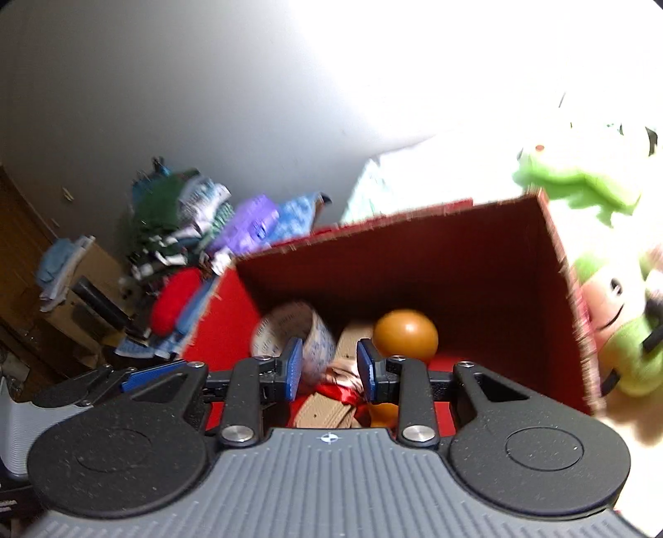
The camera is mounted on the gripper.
> Camera distance of the surface at (122,42)?
~20.2 in
> Range to the surface at (148,336)?
~23.7 in
> From this vantage point, how far off is the surface at (453,99)?
~19.0 in
> depth from camera for the surface at (255,10)
~17.2 in
> What depth does the camera see the surface at (461,371) at?
~3.3 in
> Can you tell how far the surface at (311,92) is from the camera?
~22.0 in
> The surface at (282,335) is how far from the camera?
~13.7 in
> Distance from the surface at (461,371) to the surface at (282,335)?
~11.2 in
